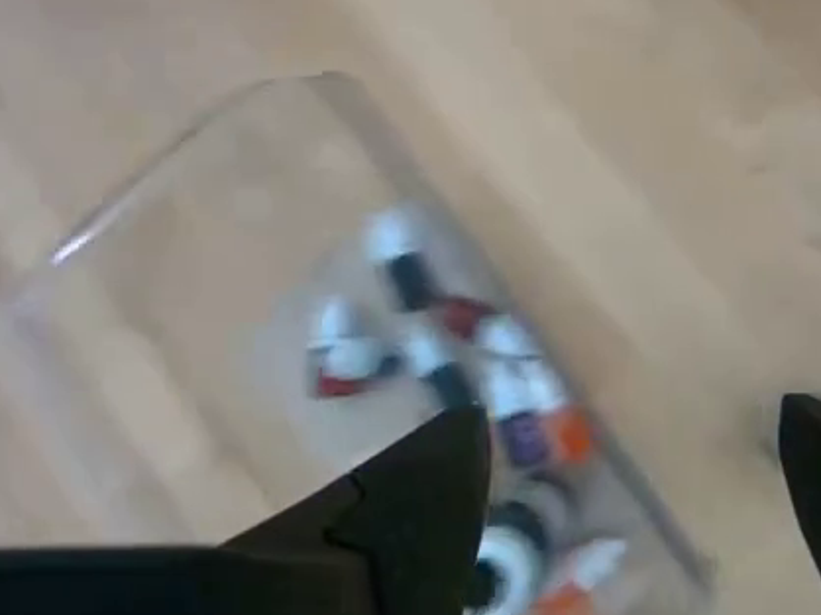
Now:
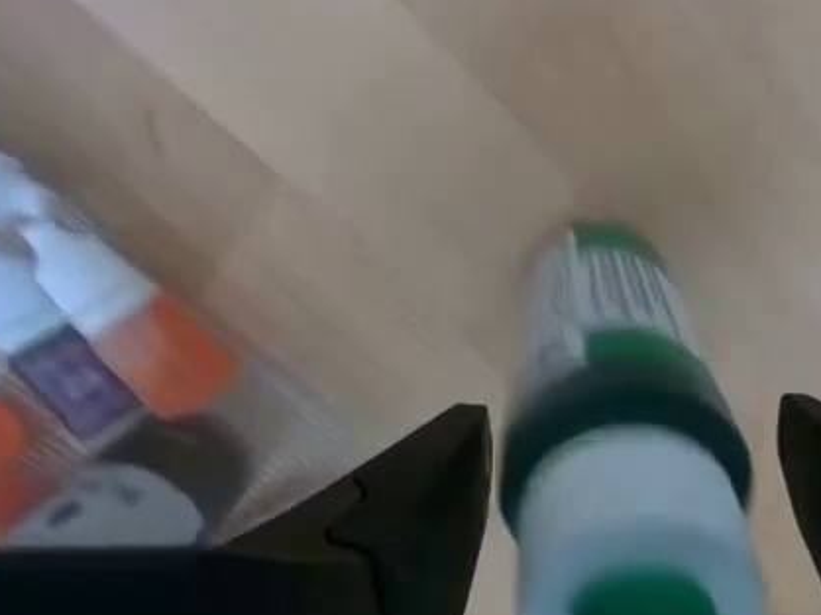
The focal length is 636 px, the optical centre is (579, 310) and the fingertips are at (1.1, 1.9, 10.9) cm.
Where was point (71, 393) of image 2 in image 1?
[523, 440]
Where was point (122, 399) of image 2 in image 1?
[544, 448]
